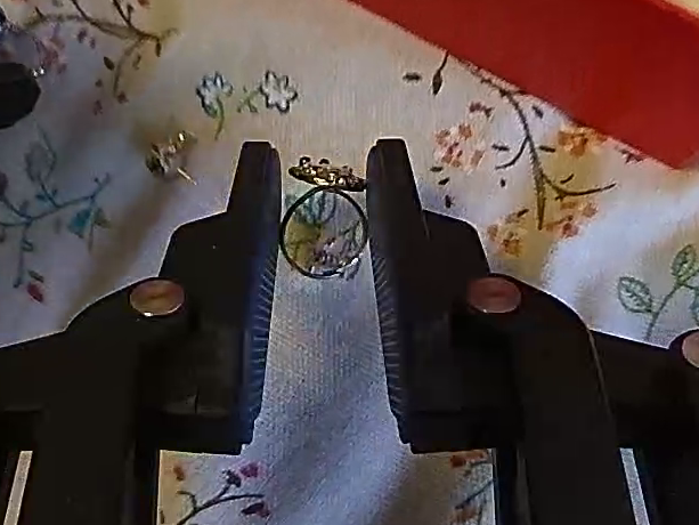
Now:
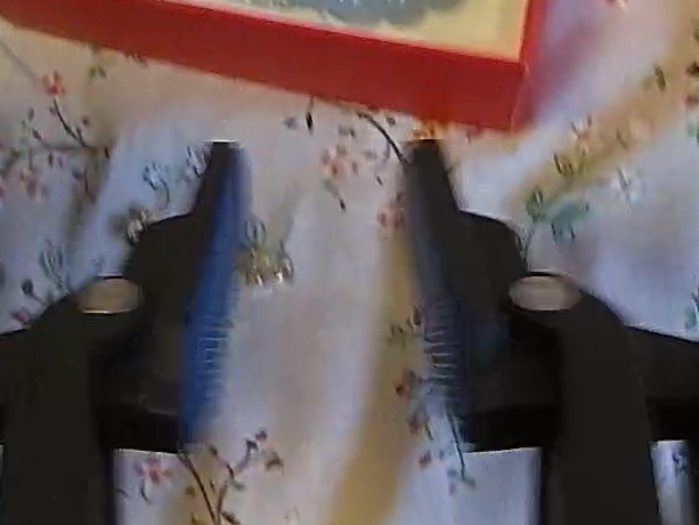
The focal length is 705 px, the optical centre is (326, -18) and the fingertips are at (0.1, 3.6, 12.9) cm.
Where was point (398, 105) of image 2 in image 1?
[553, 96]
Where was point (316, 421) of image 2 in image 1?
[332, 468]
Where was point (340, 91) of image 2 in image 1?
[488, 57]
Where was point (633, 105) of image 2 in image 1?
out of view
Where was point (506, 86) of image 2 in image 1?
out of view
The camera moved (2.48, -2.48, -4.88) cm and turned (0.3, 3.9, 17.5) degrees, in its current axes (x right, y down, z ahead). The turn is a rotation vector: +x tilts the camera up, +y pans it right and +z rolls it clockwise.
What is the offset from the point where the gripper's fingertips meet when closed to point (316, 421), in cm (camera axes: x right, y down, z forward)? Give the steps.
In image 1: (332, 468)
Lens distortion: too large to triangulate
Estimated depth ≈ 16.2 cm
Right of the camera ≈ -0.3 cm
Down from the camera ≈ 11.7 cm
From the fingertips = (right, down, depth) - fingertips = (-0.3, 11.7, 16.2) - (0.1, 3.6, 12.9) = (-0.4, 8.1, 3.3) cm
Between the fingers? no
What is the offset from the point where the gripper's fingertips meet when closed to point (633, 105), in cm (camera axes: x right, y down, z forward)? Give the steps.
In image 1: out of view, so can't triangulate
Estimated depth ≈ 18.3 cm
Right of the camera ≈ 8.6 cm
Down from the camera ≈ 3.5 cm
From the fingertips = (right, down, depth) - fingertips = (8.6, 3.5, 18.3) - (0.1, 3.6, 12.9) = (8.5, -0.1, 5.4) cm
Between the fingers? no
